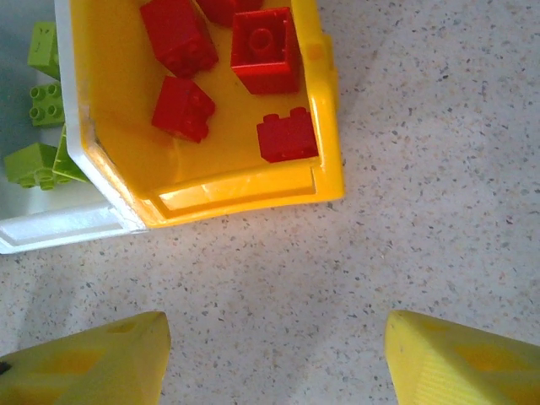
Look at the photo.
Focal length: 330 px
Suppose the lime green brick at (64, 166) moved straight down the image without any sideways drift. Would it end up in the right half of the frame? No.
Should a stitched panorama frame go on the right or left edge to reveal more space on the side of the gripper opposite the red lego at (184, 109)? Right.
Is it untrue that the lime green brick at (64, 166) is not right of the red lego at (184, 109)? No.
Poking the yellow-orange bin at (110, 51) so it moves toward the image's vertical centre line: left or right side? Left.
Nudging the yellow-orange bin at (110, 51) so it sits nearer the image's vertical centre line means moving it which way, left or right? Right.
